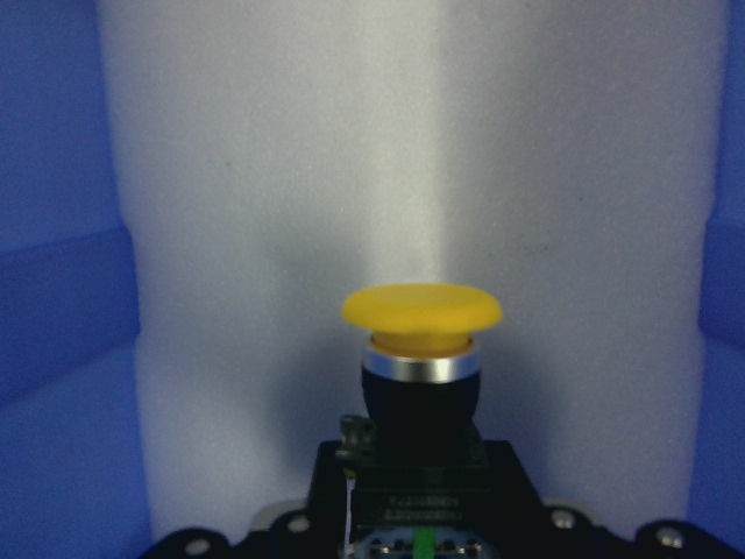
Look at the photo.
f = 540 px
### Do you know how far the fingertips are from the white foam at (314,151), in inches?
4.0 in.

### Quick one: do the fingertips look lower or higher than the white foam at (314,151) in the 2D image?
Lower.

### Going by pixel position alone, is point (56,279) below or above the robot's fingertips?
Above.

